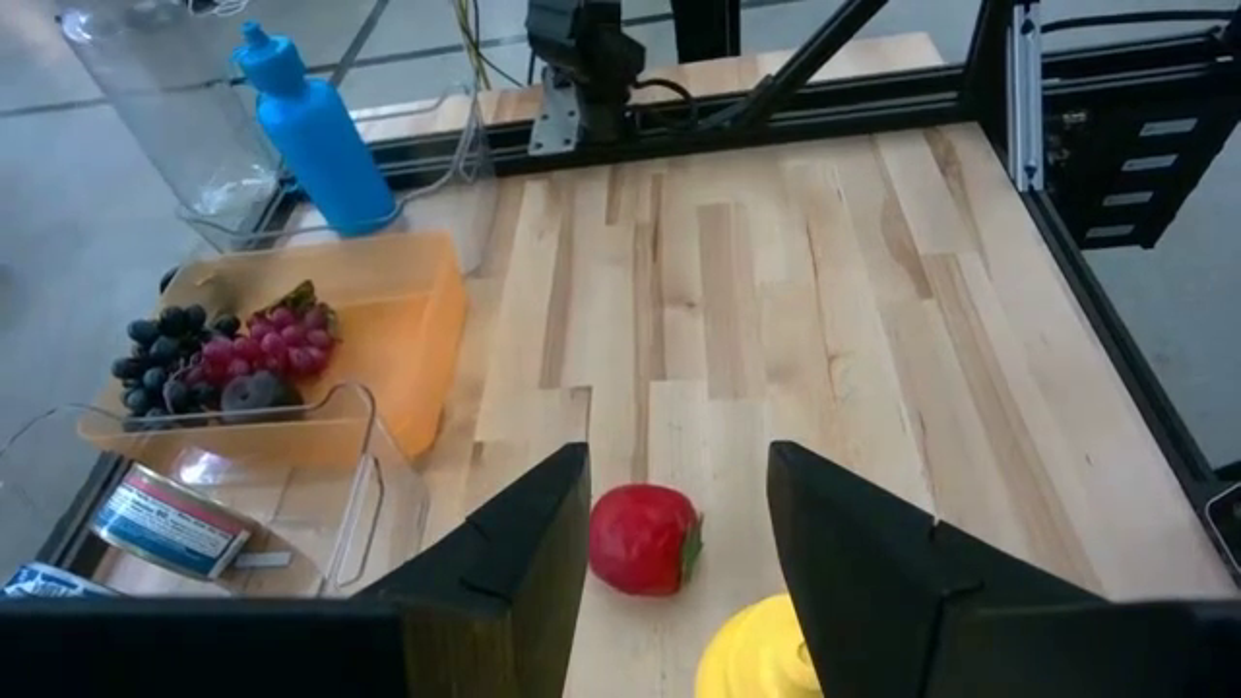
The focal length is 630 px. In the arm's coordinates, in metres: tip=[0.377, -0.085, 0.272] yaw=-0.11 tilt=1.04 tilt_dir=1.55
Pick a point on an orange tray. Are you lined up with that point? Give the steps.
Orange tray: pixel (419, 349)
Where the gripper would land if lowered straight down: (718, 665)
Offset right in the picture ≈ -0.197 m
Offset up in the picture ≈ 0.233 m
Picture right, in the arm's axes = (cos(yaw), sin(yaw)) = (cos(-0.11), sin(-0.11)) = (0.994, -0.110)
Picture up, in the arm's axes = (-sin(yaw), cos(yaw)) = (0.110, 0.994)
Move = offset right × picture right + offset up × picture up = -0.197 × (0.994, -0.110) + 0.233 × (0.110, 0.994) = (-0.170, 0.253) m
Target = tip + move = (0.377, -0.085) + (-0.170, 0.253) = (0.207, 0.168) m
Distance to move = √((-0.170)² + 0.253²) = 0.305 m
Lined up (within 0.02 m)? 0.305 ≥ 0.02, so no
